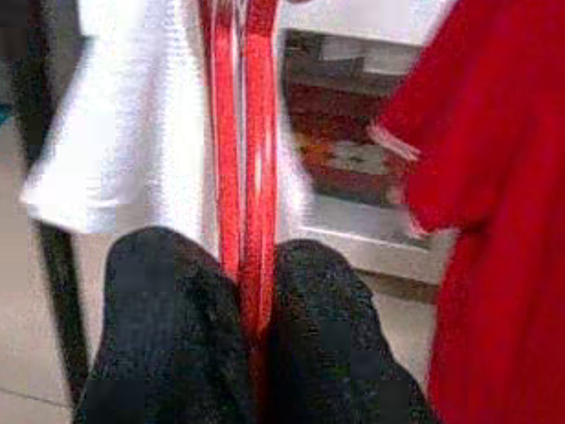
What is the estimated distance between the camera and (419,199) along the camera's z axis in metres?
0.476

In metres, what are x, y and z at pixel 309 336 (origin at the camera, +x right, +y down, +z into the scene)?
(0.003, 0.012, 0.075)

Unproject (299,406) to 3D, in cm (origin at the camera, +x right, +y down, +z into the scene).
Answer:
(0.1, 1.8, 6.9)

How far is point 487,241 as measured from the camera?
462 mm

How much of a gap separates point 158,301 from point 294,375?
15 millimetres

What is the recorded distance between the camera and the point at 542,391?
0.447 m

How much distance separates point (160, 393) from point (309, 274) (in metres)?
0.026

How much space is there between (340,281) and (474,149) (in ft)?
1.219

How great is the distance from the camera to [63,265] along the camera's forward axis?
0.448 meters

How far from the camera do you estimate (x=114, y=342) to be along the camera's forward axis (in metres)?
0.070

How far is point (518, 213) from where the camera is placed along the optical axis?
428mm

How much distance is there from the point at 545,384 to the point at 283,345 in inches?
15.87

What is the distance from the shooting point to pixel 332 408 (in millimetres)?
67

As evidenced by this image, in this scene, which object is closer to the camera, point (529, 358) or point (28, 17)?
point (28, 17)

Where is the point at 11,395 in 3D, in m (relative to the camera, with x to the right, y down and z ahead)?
(-0.352, 0.241, 0.933)

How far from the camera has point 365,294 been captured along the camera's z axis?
0.086 metres

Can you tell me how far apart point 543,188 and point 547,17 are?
0.088m

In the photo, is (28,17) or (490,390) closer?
(28,17)

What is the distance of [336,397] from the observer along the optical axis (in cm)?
6.8

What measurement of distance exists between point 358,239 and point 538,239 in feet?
2.106
